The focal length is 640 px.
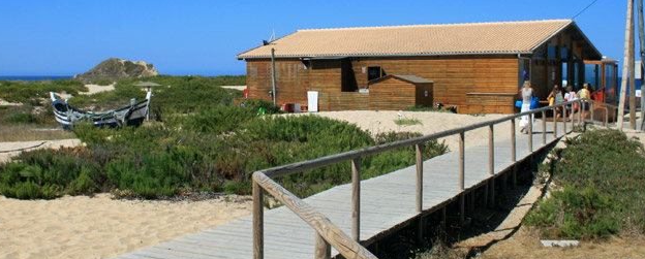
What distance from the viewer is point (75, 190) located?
31.4ft

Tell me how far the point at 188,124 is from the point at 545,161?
330 inches

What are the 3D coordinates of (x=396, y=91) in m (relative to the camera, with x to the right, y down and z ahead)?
(2.71, -1.41, 23.47)

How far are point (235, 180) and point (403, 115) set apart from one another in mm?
10420

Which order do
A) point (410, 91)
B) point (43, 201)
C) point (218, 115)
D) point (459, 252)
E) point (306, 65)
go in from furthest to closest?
point (306, 65)
point (410, 91)
point (218, 115)
point (43, 201)
point (459, 252)

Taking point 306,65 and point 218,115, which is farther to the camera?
point 306,65

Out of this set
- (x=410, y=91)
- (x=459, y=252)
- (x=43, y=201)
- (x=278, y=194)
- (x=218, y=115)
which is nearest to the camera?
(x=278, y=194)

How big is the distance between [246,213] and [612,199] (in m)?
5.80

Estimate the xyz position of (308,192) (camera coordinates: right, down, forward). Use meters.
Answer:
(-0.20, 0.91, 9.23)

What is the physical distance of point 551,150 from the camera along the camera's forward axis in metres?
13.8

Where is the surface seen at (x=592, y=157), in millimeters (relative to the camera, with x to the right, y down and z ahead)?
(5544, 569, 13261)

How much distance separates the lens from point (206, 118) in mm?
15899

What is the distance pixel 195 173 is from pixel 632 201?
6.97 metres

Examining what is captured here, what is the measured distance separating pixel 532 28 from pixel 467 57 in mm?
3728

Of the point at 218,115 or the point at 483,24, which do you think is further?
the point at 483,24

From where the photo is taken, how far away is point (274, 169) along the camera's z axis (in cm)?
456

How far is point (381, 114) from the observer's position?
2064 centimetres

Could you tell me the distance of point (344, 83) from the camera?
26749mm

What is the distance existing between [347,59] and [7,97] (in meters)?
19.9

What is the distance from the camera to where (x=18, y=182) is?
9581mm

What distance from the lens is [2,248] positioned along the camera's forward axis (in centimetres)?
681

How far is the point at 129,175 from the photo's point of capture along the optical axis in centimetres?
969

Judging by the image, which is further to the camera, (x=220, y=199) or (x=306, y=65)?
(x=306, y=65)
